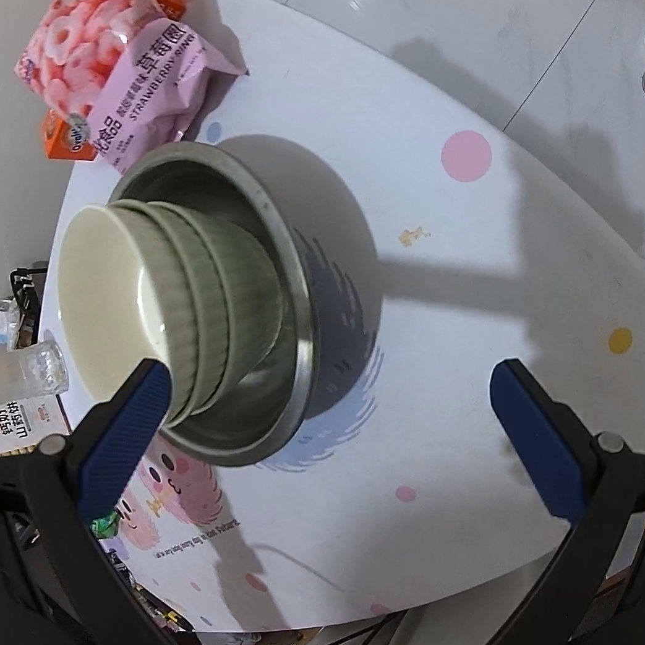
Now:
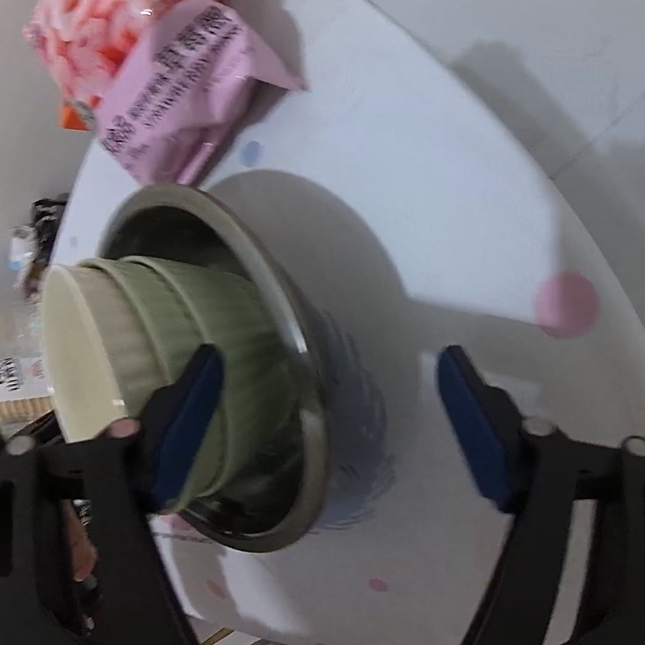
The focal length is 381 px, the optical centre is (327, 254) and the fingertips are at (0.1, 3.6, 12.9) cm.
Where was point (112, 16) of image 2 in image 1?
[99, 39]
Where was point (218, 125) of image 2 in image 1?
[186, 113]
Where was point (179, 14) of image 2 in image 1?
[150, 31]
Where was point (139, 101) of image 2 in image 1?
[126, 99]
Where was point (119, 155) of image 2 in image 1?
[109, 153]
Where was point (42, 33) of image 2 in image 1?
[35, 66]
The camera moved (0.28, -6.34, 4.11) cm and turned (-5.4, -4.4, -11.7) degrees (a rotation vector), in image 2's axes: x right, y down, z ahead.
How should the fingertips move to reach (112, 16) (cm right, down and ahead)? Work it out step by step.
Match in image 1: (99, 39)
Lens distortion: too large to triangulate
Depth ≈ 12.7 cm
Right of the camera ≈ -9.8 cm
Down from the camera ≈ -10.8 cm
Offset = (right, down, depth) − fingertips = (-9.8, -10.8, 12.7) − (0.1, 3.6, 12.9) = (-9.9, -14.4, -0.2) cm
Would the fingertips close on that exact spot? no
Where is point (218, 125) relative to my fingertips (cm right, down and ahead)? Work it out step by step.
Match in image 1: (186, 113)
Lens distortion: too large to triangulate
Depth ≈ 17.9 cm
Right of the camera ≈ -5.5 cm
Down from the camera ≈ -6.5 cm
Offset = (right, down, depth) − fingertips = (-5.5, -6.5, 17.9) − (0.1, 3.6, 12.9) = (-5.6, -10.1, 5.0) cm
Would the fingertips close on that exact spot? no
